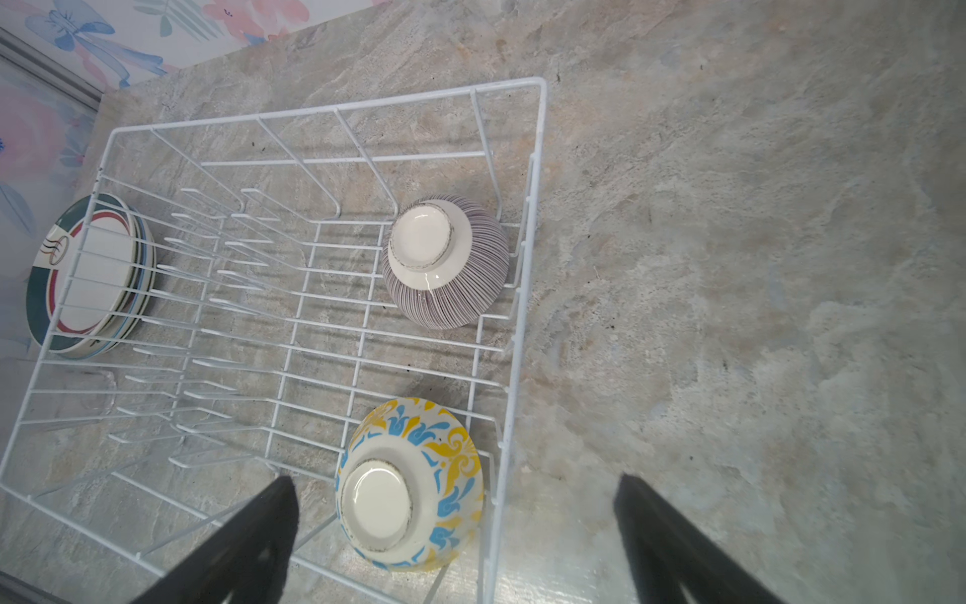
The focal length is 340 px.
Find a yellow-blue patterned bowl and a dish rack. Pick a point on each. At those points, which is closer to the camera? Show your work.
Yellow-blue patterned bowl: at (410, 476), depth ≈ 22.5 cm
Dish rack: at (273, 343), depth ≈ 35.5 cm
Depths: 22.5 < 35.5
Answer: yellow-blue patterned bowl
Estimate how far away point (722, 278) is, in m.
0.257
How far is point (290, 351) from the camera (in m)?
0.369
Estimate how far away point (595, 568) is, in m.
0.246
